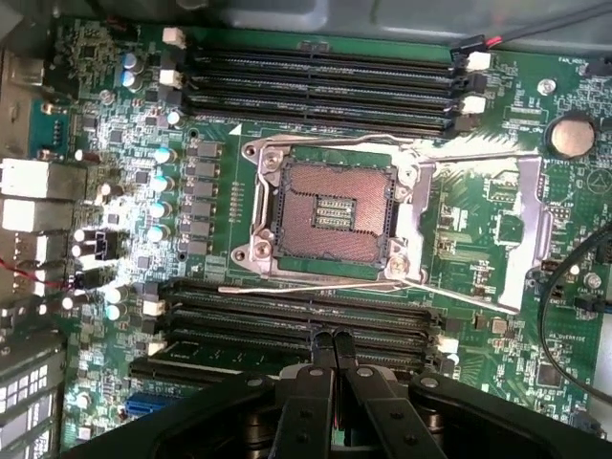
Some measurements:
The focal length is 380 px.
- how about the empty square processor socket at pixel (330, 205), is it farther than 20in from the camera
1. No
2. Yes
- 1.
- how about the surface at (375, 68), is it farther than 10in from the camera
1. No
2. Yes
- 1.
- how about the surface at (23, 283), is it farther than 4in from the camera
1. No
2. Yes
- 2.
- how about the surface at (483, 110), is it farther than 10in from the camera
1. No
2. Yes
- 1.
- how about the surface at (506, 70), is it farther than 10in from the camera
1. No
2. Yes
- 1.
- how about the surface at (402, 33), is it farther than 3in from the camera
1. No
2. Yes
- 2.
